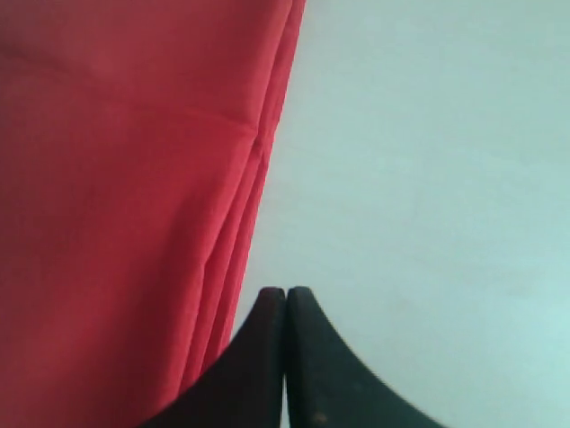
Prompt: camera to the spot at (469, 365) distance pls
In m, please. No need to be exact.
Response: 0.28

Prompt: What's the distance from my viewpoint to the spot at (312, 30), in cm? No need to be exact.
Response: 29

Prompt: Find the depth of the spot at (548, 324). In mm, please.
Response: 289

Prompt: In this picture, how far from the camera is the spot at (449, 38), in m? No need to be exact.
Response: 0.30

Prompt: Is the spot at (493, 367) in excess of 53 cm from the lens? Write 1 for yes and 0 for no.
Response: 0

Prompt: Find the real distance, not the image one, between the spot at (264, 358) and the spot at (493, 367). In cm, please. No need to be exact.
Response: 25

